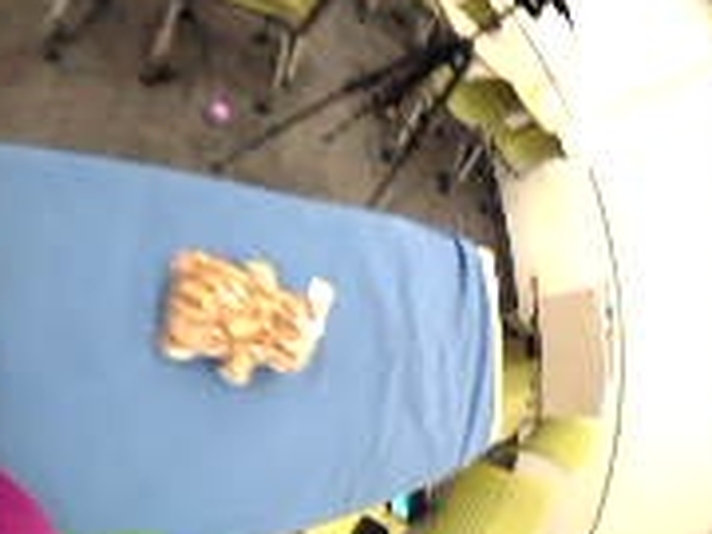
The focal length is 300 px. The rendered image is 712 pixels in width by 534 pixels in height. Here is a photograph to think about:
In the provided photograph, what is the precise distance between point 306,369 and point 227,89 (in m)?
1.44

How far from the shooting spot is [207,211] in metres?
0.30

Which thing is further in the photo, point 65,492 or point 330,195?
point 330,195

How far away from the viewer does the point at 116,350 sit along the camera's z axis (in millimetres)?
200

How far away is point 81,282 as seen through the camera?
18.9 centimetres

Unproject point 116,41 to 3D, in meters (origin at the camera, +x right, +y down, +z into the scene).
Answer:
(-1.040, -1.146, 0.911)

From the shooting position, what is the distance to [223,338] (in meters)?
0.24

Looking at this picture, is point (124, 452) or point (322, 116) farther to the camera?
point (322, 116)

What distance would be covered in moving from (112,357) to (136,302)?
0.06 m

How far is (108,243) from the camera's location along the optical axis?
0.707 feet

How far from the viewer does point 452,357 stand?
0.56 m

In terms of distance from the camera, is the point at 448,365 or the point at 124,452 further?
the point at 448,365

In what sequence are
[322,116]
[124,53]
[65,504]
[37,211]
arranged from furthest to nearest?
[322,116] → [124,53] → [37,211] → [65,504]

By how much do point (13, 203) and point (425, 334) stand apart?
587mm

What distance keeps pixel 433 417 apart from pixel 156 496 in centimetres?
43.8

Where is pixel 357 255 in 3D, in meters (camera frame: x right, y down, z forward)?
(0.004, -0.018, 0.449)

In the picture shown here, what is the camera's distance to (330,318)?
391 millimetres

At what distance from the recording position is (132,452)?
0.604 feet

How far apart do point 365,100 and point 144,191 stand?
1.93m

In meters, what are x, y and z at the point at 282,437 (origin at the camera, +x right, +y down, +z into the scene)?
(-0.076, 0.196, 0.303)

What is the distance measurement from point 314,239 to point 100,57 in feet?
4.83

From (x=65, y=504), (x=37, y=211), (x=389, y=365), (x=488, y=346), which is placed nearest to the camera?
(x=65, y=504)

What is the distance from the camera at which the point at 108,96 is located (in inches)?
33.58
